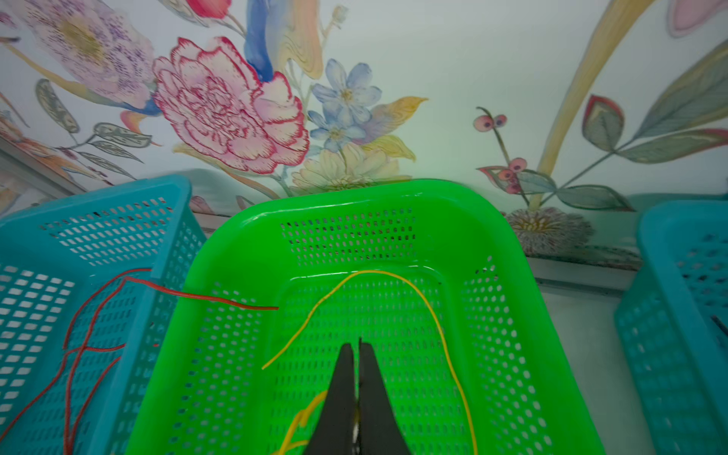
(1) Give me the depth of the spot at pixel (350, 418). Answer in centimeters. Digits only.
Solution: 6.4
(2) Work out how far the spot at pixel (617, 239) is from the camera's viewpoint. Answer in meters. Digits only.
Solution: 0.232
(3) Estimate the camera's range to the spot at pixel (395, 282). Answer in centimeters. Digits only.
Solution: 27.1
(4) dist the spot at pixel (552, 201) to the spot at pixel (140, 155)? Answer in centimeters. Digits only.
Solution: 44.8
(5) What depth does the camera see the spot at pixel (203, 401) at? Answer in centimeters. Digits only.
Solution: 19.0
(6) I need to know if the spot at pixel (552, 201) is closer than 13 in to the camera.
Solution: yes
